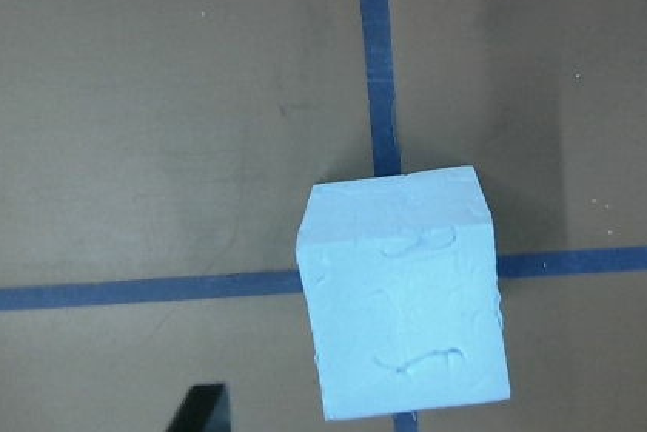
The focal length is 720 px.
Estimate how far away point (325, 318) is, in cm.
21.8
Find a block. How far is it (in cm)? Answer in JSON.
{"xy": [398, 249], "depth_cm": 21.3}
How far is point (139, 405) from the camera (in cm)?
29.2
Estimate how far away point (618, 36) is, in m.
0.255
